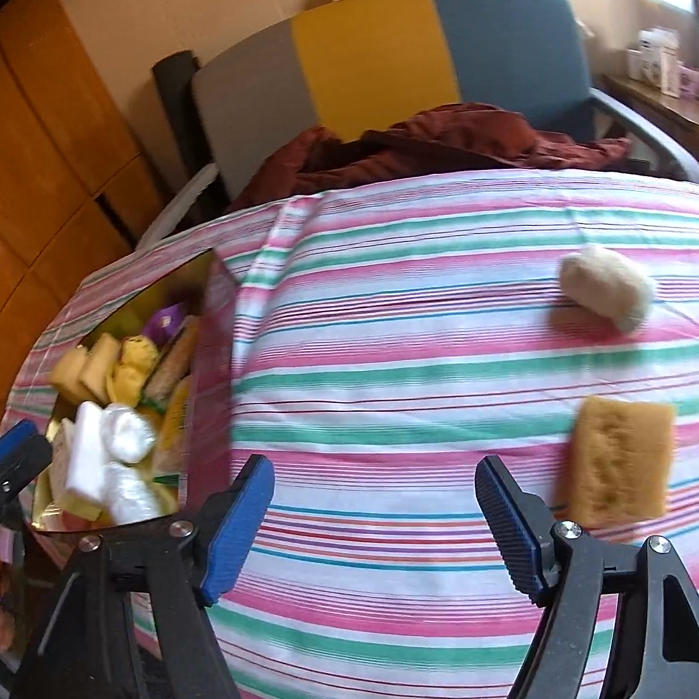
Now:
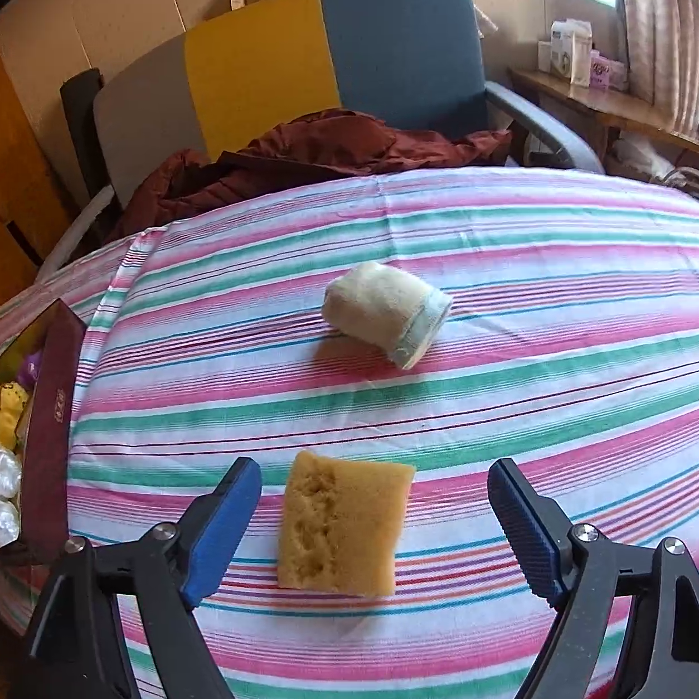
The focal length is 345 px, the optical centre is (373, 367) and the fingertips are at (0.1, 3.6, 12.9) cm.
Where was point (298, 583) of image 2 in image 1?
[591, 518]
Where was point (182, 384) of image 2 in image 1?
[407, 340]
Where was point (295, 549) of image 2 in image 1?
[591, 485]
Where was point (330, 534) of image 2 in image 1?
[625, 466]
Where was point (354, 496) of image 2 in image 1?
[641, 431]
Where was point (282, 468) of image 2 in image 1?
[543, 420]
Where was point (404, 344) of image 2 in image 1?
[634, 316]
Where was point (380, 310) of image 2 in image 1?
[618, 286]
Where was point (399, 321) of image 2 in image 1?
[632, 296]
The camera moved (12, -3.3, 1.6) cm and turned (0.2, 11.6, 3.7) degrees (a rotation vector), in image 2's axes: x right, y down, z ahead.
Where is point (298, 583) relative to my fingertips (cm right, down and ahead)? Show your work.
Match in image 1: (591, 518)
Lens distortion: too large to triangulate
Estimated depth ≈ 13.6 cm
Right of the camera ≈ -3.5 cm
Down from the camera ≈ 10.2 cm
Offset = (right, down, depth) - fingertips = (-3.5, 10.2, 13.6) - (0.1, 3.6, 12.9) = (-3.6, 6.6, 0.7) cm
Between the fingers? no
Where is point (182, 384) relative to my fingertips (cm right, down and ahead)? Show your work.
Match in image 1: (407, 340)
Lens distortion: too large to triangulate
Estimated depth ≈ 23.8 cm
Right of the camera ≈ -14.8 cm
Down from the camera ≈ 1.4 cm
Offset = (right, down, depth) - fingertips = (-14.8, 1.4, 23.8) - (0.1, 3.6, 12.9) = (-14.9, -2.2, 10.9) cm
Between the fingers? no
